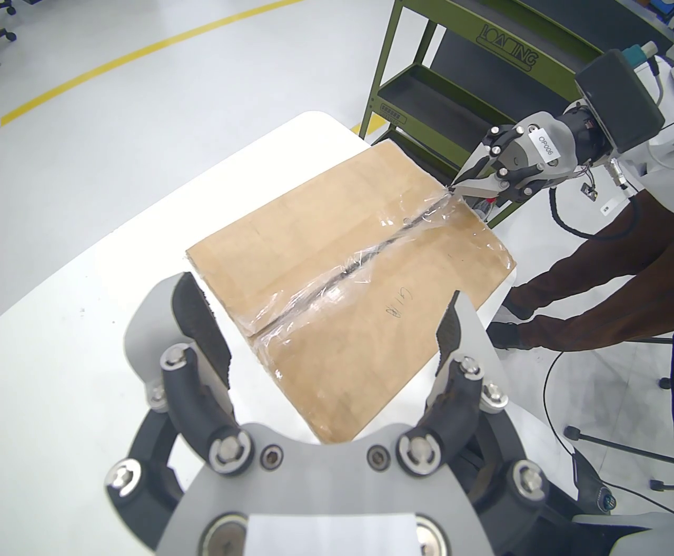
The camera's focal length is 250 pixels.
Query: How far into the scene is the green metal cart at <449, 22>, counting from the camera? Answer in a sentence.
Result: The range from the camera to the green metal cart at <449, 22> is 604 mm.
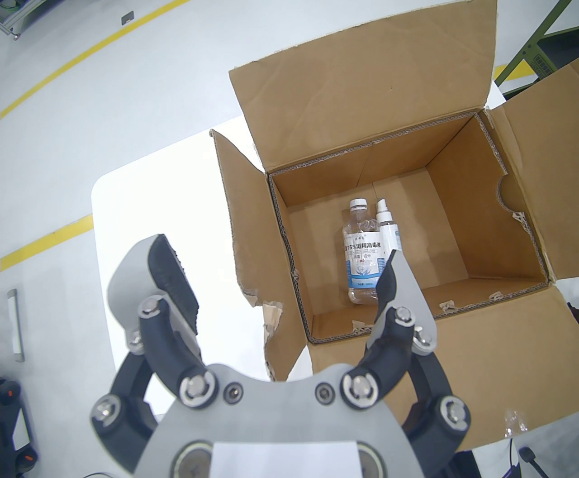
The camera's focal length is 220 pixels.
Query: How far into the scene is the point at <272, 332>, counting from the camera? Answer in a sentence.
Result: The range from the camera to the point at <272, 332> is 161 mm.
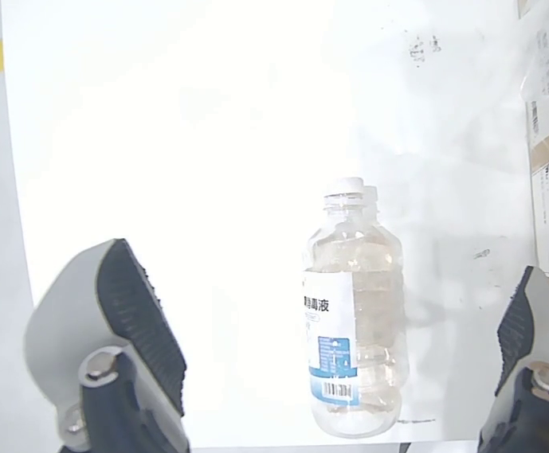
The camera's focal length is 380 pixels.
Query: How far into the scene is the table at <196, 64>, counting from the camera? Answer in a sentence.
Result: The range from the camera to the table at <196, 64> is 353 mm.
